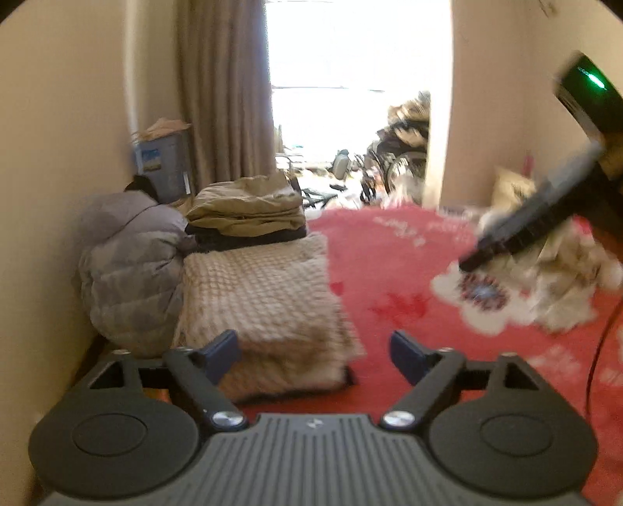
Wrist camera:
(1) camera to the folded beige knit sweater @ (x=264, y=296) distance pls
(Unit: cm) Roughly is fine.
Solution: 34 centimeters or so.
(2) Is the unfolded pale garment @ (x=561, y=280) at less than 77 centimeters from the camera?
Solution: Yes
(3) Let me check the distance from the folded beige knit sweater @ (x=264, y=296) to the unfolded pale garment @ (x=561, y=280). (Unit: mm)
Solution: My estimate is 605 millimeters.
